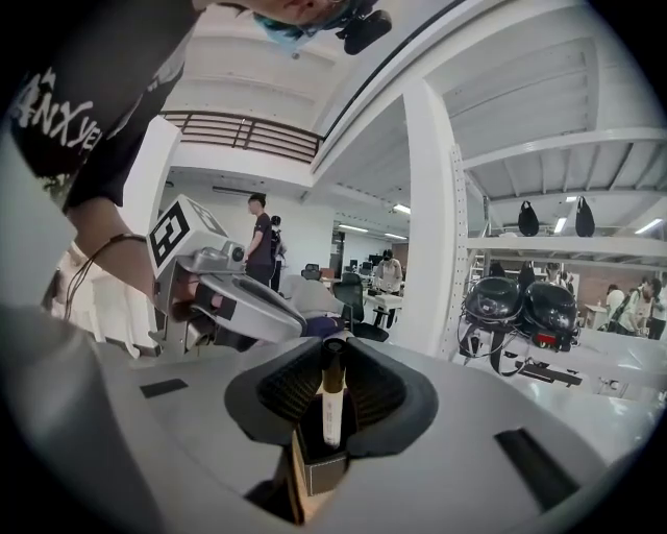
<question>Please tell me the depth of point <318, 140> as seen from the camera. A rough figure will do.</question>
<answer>299 cm</answer>
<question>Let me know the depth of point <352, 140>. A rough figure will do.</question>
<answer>154 cm</answer>
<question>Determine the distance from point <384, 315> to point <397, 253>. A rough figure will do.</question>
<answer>379 cm</answer>
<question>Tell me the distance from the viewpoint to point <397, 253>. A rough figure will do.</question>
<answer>530 cm</answer>
